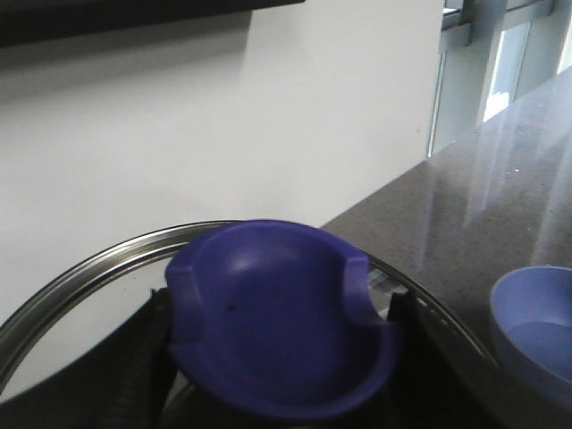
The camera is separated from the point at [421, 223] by sixty-two centimetres.
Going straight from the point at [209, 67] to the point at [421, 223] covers thirty-seven centimetres.
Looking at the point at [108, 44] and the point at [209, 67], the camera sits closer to the point at [108, 44].
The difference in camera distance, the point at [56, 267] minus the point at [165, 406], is twenty-four centimetres.
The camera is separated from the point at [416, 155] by seventy-five centimetres.
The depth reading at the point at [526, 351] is forty centimetres.
